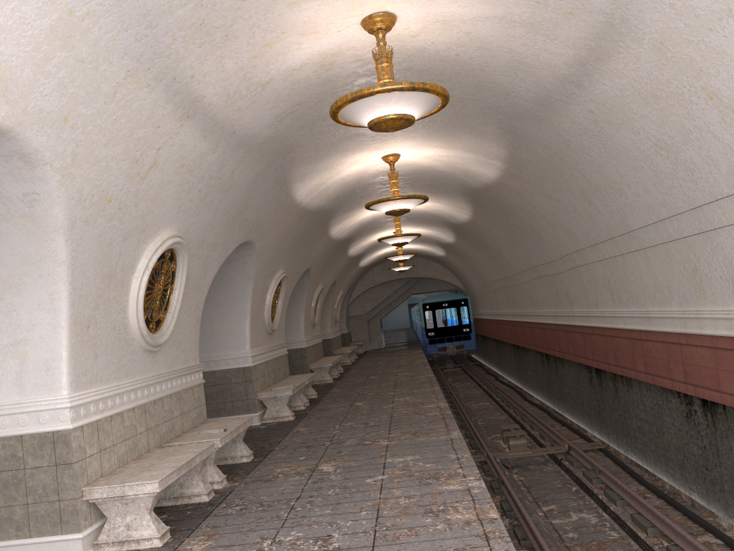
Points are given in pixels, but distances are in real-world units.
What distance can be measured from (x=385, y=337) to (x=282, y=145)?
39709 mm

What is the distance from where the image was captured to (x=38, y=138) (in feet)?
13.3

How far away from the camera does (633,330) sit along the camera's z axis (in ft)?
28.8

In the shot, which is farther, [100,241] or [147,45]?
[100,241]

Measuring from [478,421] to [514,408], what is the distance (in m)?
1.08

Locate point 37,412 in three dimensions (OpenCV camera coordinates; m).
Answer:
(-2.53, 1.05, 5.06)

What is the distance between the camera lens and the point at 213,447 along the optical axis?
651cm

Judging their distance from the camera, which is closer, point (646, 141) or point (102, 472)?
point (102, 472)

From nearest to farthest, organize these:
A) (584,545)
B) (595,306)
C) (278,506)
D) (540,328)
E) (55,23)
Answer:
1. (55,23)
2. (278,506)
3. (584,545)
4. (595,306)
5. (540,328)

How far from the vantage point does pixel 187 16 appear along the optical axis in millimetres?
4391

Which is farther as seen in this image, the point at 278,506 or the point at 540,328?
the point at 540,328

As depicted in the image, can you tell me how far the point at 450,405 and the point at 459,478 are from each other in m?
11.7

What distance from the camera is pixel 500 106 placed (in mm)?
7554

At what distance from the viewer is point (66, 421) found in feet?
16.5

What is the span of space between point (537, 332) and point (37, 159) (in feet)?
41.7

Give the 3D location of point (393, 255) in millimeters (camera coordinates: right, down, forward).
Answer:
(772, -585, 19570)

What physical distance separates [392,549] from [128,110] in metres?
3.56

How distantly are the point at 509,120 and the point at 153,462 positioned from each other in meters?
5.39

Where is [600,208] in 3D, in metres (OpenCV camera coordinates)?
(2.94, -0.84, 8.38)

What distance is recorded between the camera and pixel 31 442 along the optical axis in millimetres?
5051

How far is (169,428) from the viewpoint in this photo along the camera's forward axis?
7.03m

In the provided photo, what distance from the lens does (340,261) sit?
1967 centimetres

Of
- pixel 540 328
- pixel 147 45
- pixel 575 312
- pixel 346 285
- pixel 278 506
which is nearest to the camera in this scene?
pixel 147 45
